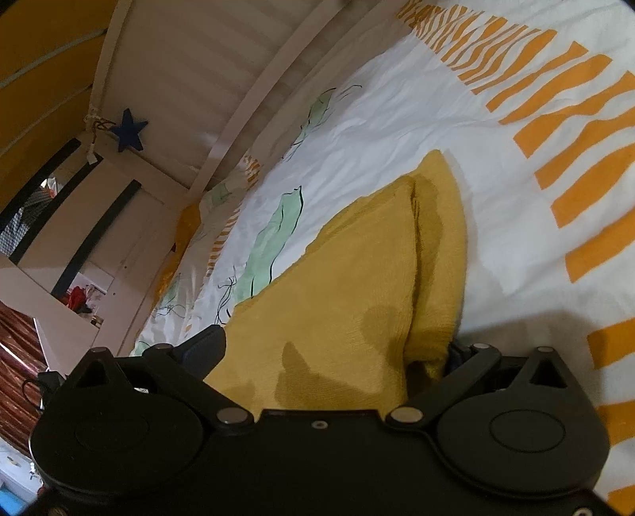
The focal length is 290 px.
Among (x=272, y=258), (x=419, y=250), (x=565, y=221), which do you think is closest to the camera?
(x=565, y=221)

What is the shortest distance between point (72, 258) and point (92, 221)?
206 millimetres

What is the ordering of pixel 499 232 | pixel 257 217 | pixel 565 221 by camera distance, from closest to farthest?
pixel 565 221, pixel 499 232, pixel 257 217

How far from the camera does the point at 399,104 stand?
30.6cm

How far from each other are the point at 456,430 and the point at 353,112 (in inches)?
19.59

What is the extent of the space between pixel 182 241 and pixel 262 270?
1016 mm

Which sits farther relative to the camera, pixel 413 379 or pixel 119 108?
pixel 119 108

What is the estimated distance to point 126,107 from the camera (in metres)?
1.105

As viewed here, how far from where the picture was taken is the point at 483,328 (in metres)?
0.104

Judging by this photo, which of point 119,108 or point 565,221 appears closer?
point 565,221

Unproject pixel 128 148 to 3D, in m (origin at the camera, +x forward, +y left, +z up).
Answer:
(1.282, 1.040, 0.599)

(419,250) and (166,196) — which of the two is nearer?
(419,250)

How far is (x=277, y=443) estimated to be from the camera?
0.049 metres

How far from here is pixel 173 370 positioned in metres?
0.071

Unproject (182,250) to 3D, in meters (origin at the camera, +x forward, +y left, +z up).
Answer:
(1.229, 0.619, 0.039)

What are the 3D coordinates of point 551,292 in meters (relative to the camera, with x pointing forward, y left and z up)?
(0.084, -0.084, -0.012)

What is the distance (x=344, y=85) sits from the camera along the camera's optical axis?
66.2 cm

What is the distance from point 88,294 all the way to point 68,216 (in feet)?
1.224

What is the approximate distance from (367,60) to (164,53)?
2.967 ft

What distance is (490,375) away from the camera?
0.072 m

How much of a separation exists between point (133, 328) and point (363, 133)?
1149mm

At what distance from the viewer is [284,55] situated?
2.831 feet

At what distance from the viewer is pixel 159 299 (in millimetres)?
999
